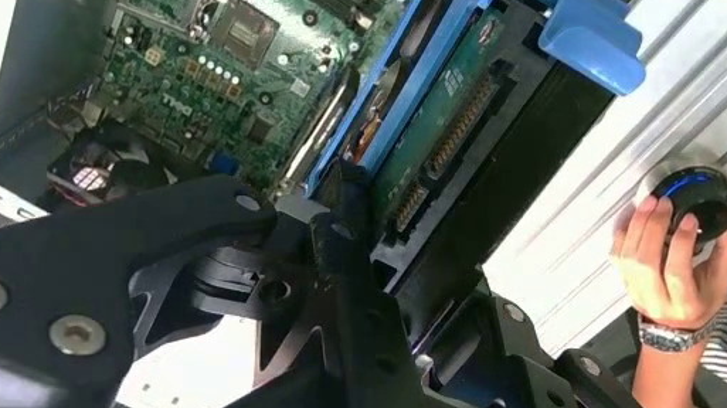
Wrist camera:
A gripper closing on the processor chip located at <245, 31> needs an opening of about 4.2 cm.
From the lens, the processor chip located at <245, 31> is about 42.9 cm away.
